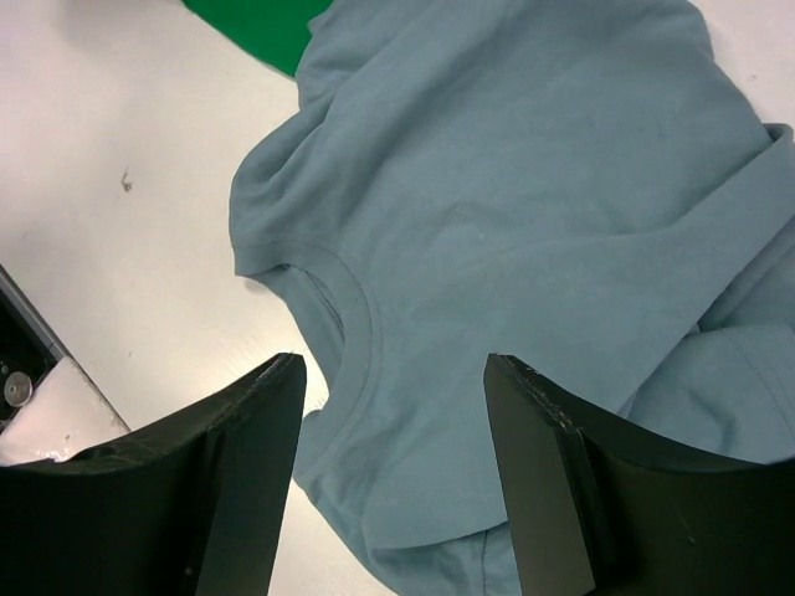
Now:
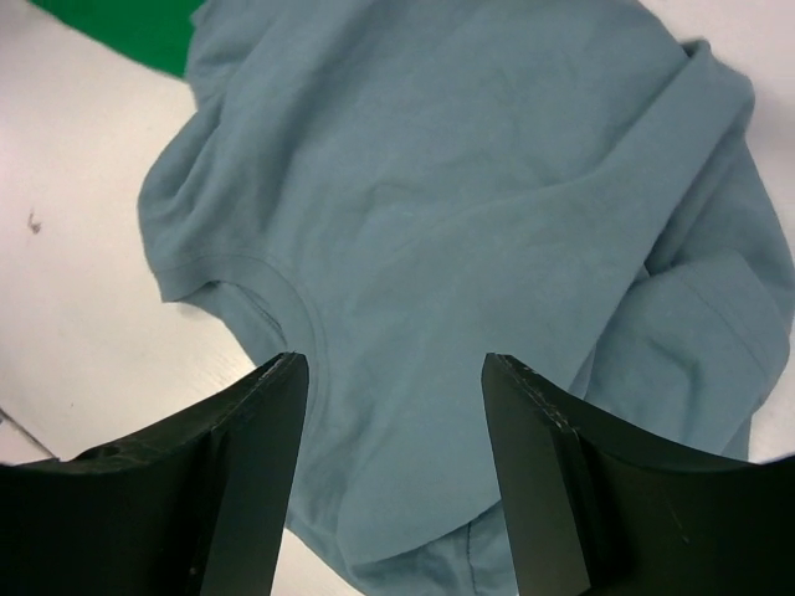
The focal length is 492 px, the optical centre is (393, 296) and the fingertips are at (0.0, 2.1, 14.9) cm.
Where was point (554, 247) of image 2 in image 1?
[618, 290]
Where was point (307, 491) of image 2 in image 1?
[341, 472]
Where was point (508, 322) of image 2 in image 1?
[564, 350]
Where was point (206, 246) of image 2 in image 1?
[287, 231]
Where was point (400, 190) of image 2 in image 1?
[478, 213]
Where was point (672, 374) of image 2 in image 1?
[707, 426]
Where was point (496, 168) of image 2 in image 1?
[572, 208]
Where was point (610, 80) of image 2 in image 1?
[695, 148]
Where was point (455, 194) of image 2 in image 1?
[530, 225]
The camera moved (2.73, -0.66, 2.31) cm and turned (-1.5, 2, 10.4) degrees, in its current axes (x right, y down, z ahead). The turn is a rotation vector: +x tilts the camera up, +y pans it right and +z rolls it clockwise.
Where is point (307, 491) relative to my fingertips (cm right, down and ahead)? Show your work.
In image 1: (341, 472)
Lens distortion: small
Corrected for the turn = (341, 472) rotated by (1.5, -2, -10.4) degrees = (356, 466)
Shift in x = 356 - 307 = 49 px
Pixels from centre = 356 - 393 = -37 px
Depth = (focal length × move right - pixels from centre × move ahead) / shift = (492 × 2.73 - (-37) × 2.31) / 49 = (1343.16 - (-85.47)) / 49 = 1428.63 / 49 = 29.2 cm
Right of the camera = (x - centre x) × depth / focal length = (307 - 393) × 29.2 / 492 = -5.1 cm
Down from the camera = (y - centre y) × depth / focal length = (491 - 296) × 29.2 / 492 = 11.6 cm
From the fingertips = (right, down, depth) - fingertips = (-5.1, 11.6, 29.2) - (0.0, 2.1, 14.9) = (-5.1, 9.5, 14.3) cm
Would the fingertips close on that exact spot? no
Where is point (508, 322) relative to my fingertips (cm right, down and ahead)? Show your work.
In image 1: (564, 350)
Lens distortion: small
Corrected for the turn = (564, 350) rotated by (1.5, -2, -10.4) degrees = (550, 307)
Shift in x = 550 - 508 = 42 px
Pixels from centre = 550 - 393 = 157 px
Depth = (focal length × move right - pixels from centre × move ahead) / shift = (492 × 2.73 - 157 × 2.31) / 42 = (1343.16 - 362.67) / 42 = 980.49 / 42 = 23.3 cm
Right of the camera = (x - centre x) × depth / focal length = (508 - 393) × 23.3 / 492 = 5.4 cm
Down from the camera = (y - centre y) × depth / focal length = (322 - 296) × 23.3 / 492 = 1.2 cm
From the fingertips = (right, down, depth) - fingertips = (5.4, 1.2, 23.3) - (0.0, 2.1, 14.9) = (5.4, -0.9, 8.4) cm
Would the fingertips close on that exact spot? no
